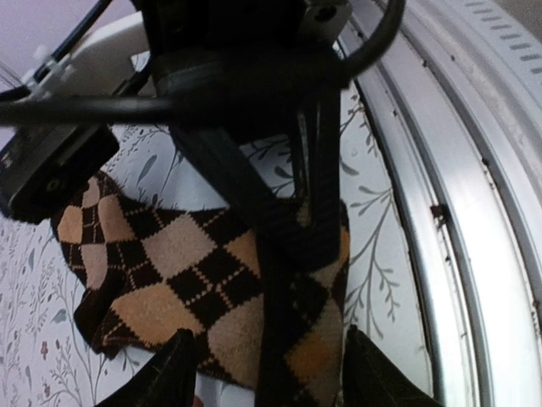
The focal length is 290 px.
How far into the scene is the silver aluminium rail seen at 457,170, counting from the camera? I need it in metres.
I'd say 0.105 meters.

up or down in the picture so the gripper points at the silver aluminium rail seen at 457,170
Go up.

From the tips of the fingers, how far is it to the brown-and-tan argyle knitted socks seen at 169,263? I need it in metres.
Roughly 0.073 meters.

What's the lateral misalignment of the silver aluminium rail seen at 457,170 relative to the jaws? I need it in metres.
About 0.081 meters right.

